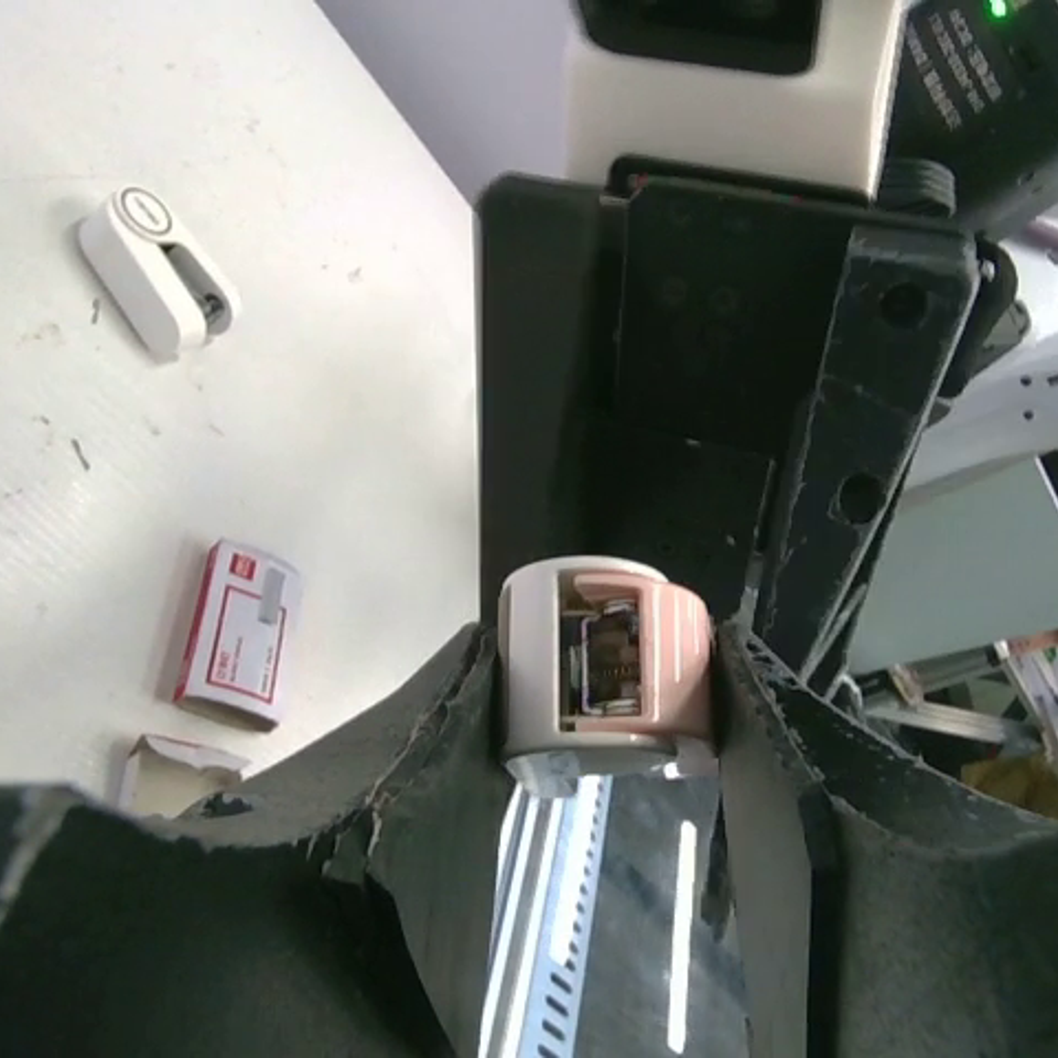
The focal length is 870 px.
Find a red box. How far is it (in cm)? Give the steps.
Position in the image: (234, 631)
Opposite edges: (195, 621), (283, 643)
Size in the image = √((283 - 195)² + (643 - 621)²) = 91 px
True size ≈ 3.3 cm
Depth = focal length × true size / size in the image = 870 × 3.3 / 91 = 31.5 cm
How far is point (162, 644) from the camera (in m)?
0.311
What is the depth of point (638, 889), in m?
0.503
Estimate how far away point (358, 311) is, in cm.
49.5
